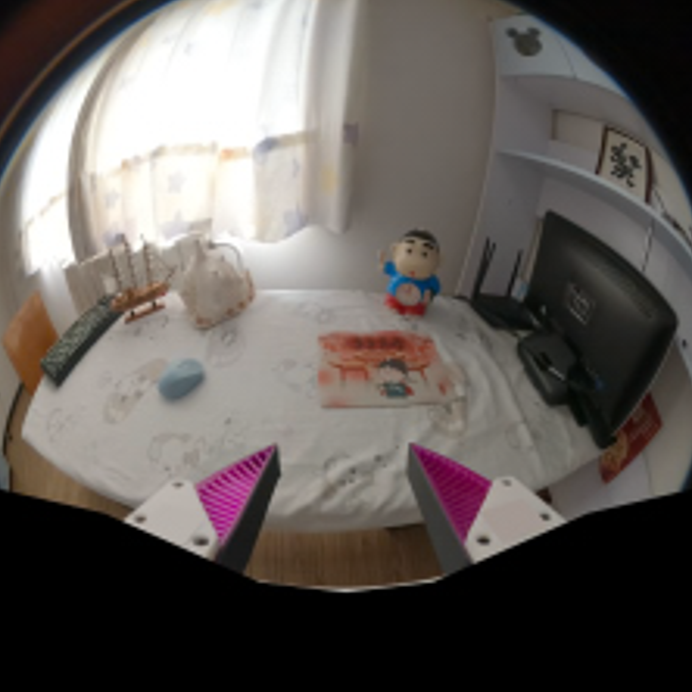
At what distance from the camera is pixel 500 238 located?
84.2 centimetres

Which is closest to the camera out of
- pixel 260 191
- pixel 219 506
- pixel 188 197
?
pixel 219 506

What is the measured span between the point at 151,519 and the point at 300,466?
32.6 centimetres

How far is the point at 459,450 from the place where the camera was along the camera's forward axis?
16.05 inches

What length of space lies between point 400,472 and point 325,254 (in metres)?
0.746

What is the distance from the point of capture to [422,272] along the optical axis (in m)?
0.591

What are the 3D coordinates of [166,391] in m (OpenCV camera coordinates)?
(-0.319, 0.081, 0.405)

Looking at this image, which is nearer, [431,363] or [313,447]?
[313,447]

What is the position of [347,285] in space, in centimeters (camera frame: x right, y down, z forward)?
(0.6, -22.3, 98.4)

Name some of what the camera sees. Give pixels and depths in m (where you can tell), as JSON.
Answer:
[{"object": "white-covered table", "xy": [294, 434], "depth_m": 0.406}, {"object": "black flat monitor", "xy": [603, 319]}, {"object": "dark oblong keyboard", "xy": [88, 335]}]

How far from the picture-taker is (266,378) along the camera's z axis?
0.486 meters

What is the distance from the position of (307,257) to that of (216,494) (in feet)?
2.941

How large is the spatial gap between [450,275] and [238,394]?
0.867 metres

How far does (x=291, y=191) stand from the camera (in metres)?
0.674

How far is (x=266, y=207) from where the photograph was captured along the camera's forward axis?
0.666 metres

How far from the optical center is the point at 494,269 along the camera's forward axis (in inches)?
36.49

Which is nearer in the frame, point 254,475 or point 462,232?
point 254,475

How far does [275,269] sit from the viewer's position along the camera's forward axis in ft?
3.028
